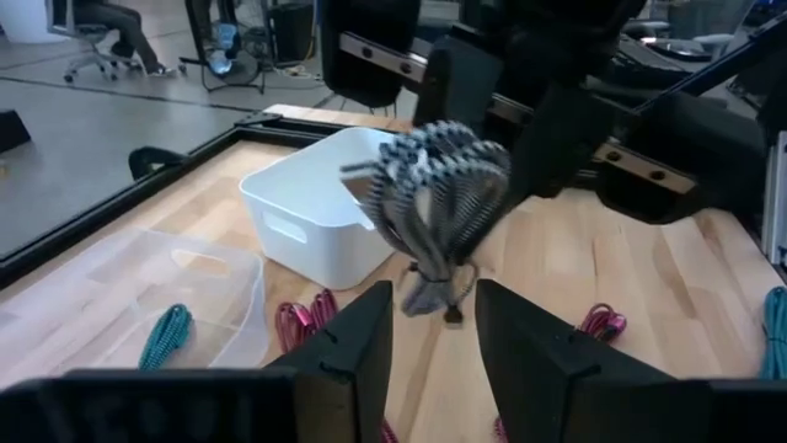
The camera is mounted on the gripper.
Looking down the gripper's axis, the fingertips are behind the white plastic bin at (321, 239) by 22.1 centimeters.
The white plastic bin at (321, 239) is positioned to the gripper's left.
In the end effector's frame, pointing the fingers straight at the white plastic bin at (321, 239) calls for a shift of 7.6 centimeters to the left and 7.3 centimeters down.
